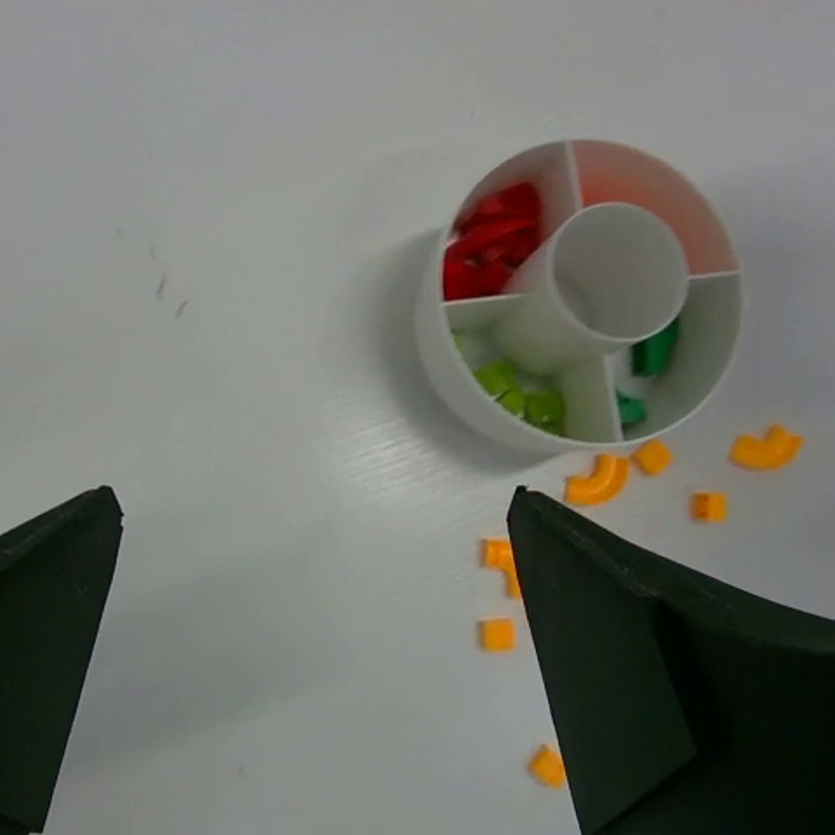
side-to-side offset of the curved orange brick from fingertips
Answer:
Right 156 mm.
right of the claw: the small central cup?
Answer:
Yes.
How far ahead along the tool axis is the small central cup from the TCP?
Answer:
~183 mm.
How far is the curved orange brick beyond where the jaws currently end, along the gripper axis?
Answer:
~144 mm.
